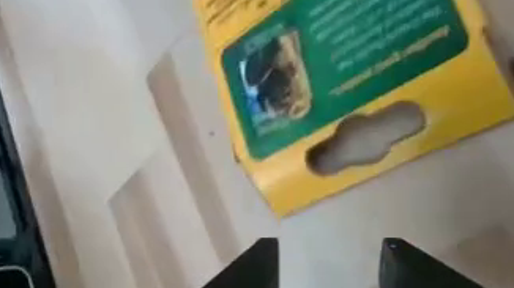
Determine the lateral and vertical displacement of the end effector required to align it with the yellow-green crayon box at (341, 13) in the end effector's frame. It's 3 millimeters right and 49 millimeters up in the gripper's frame.
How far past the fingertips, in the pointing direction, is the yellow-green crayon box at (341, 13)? 29 millimeters in the pointing direction.
